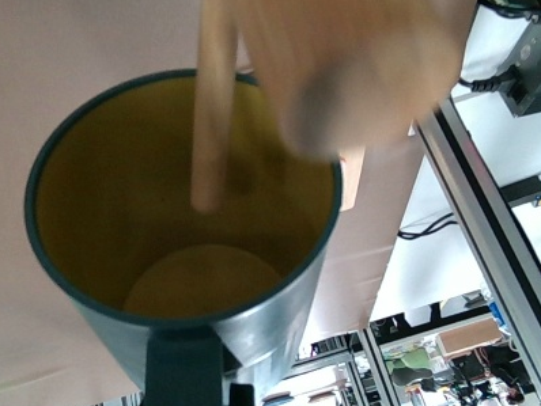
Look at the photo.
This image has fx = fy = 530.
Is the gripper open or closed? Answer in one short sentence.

It isn't clear from this photo whether the gripper is open or closed.

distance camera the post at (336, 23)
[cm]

6.3cm.

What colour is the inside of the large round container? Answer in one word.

Yellow

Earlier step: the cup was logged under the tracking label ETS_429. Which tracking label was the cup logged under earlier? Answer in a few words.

ETS_429

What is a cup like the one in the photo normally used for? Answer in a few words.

Holding drinks

